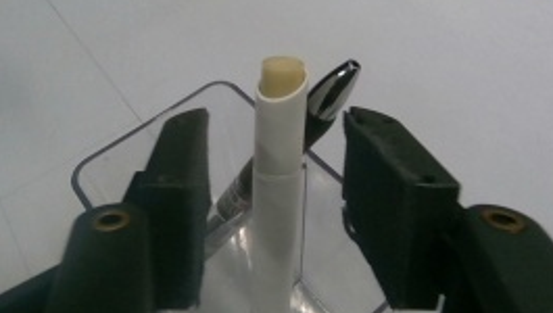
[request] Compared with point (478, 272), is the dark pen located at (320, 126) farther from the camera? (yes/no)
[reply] yes
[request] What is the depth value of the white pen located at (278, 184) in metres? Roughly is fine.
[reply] 0.10 meters
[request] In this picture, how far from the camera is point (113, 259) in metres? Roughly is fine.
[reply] 0.06 meters
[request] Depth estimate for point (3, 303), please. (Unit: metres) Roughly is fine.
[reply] 0.06 meters
